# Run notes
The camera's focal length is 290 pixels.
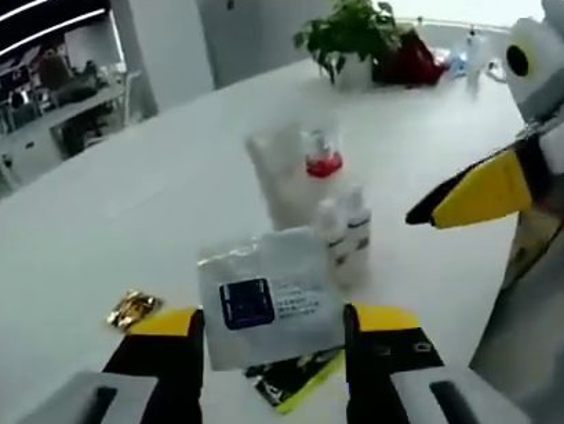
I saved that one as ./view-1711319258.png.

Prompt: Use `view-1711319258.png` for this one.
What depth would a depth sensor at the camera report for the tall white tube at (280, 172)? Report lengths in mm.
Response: About 265 millimetres.

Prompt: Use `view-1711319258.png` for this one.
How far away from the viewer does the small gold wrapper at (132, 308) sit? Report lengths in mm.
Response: About 337 millimetres.

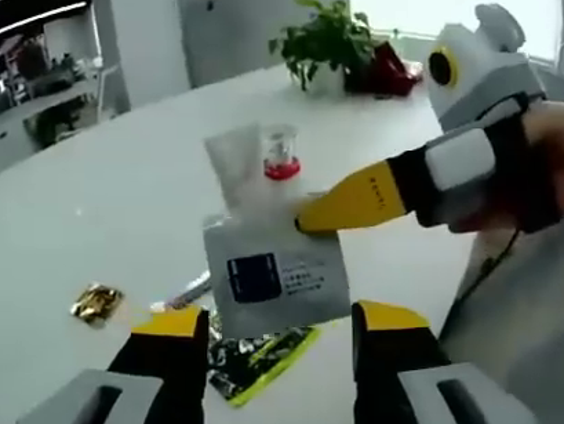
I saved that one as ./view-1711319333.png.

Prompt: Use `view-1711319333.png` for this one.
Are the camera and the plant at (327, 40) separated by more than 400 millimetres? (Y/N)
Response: Y.

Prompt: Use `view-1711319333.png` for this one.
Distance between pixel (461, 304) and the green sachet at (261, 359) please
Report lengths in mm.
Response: About 233 millimetres.

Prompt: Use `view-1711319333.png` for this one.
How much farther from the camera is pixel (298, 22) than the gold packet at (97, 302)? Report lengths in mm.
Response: About 1989 millimetres.

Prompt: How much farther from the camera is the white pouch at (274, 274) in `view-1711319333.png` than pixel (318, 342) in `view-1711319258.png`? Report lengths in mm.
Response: 20 millimetres.

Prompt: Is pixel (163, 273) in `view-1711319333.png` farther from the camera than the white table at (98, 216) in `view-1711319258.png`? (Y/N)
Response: N.

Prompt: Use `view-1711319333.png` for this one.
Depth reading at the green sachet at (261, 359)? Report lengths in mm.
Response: About 267 millimetres.

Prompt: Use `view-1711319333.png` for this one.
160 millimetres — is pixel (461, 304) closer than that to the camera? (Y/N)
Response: N.

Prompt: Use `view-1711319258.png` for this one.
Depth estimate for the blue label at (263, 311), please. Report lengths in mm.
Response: About 120 millimetres.

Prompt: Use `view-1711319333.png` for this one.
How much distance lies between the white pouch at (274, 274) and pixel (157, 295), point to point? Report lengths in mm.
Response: About 265 millimetres.

